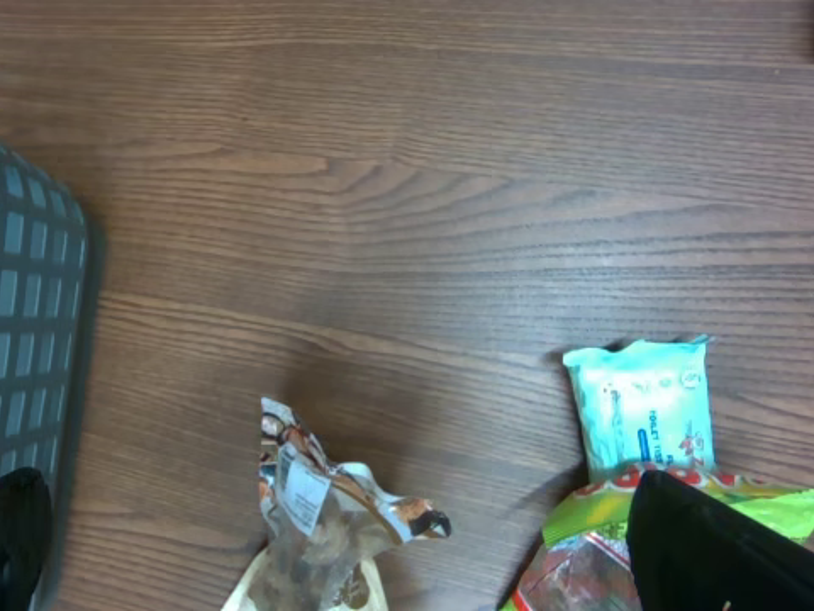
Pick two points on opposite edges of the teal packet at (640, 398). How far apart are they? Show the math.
Physical size ≈ 7.1 cm
Edge pixels: (634, 342), (647, 460)
Size in pixels = √((647 − 634)² + (460 − 342)²) = 119 px
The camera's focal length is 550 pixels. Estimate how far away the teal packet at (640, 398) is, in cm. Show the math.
Depth = focal length × physical size ÷ size in pixels = 550 × 7.1 ÷ 119 = 32.8 cm
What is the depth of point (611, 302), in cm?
36.3
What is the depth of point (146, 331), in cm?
42.1
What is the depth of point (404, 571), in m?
0.377
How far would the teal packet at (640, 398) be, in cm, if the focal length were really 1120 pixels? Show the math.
Depth = focal length × physical size ÷ size in pixels = 1120 × 7.1 ÷ 119 = 66.8 cm
